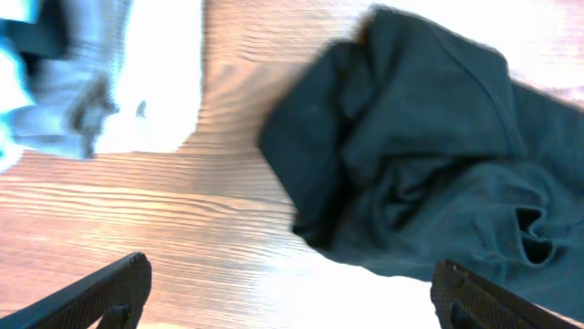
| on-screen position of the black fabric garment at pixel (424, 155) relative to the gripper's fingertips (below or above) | above |
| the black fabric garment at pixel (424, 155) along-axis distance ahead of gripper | 14.9 centimetres |
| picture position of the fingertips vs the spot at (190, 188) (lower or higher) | lower |
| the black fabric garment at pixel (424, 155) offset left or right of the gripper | right by 10.7 centimetres |
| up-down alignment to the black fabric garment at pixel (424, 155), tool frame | down by 2.7 centimetres |
